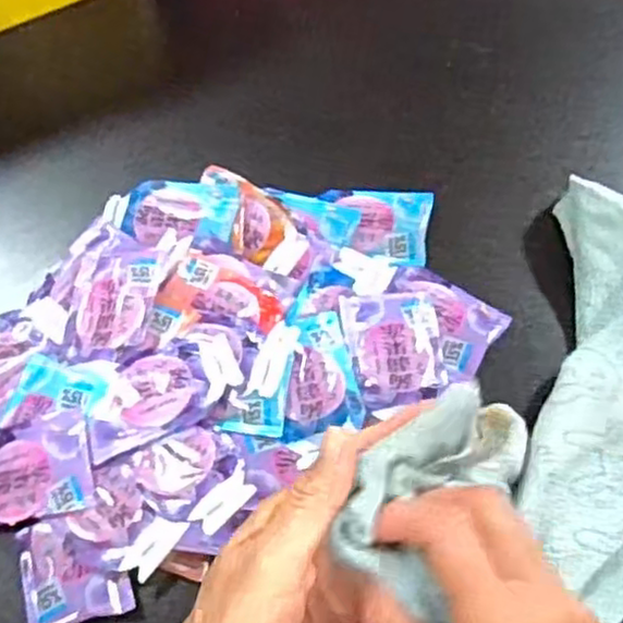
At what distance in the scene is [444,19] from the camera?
1.731 ft

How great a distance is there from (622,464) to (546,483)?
40 mm

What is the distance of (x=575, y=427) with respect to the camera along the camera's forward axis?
34.7 cm

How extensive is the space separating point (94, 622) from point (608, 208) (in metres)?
0.33

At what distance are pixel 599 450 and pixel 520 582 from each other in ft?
0.31

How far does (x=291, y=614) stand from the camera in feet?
0.90

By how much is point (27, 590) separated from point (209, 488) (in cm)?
9.2

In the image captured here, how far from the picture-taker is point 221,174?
1.421 ft

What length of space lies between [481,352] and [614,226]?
0.325 feet

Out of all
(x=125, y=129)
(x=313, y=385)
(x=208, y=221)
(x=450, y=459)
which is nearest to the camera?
(x=450, y=459)

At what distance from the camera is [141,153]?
0.51 metres

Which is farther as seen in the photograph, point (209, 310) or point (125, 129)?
point (125, 129)

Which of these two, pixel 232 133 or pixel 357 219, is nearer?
pixel 357 219

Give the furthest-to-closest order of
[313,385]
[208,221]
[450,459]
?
[208,221]
[313,385]
[450,459]

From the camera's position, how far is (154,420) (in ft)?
1.19

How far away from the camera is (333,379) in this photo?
1.226 ft

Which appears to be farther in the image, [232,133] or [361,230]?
[232,133]

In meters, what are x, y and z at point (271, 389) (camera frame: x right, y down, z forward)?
(-0.020, 0.039, 0.371)

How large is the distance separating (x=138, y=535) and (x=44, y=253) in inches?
7.67

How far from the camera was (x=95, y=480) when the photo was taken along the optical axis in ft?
1.15

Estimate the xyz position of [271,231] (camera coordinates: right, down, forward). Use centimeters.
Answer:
(-2.2, -4.3, 41.8)

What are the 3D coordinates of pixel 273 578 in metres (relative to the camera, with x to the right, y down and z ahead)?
(-0.014, 0.099, 0.274)

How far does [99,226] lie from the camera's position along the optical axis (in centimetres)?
42.7
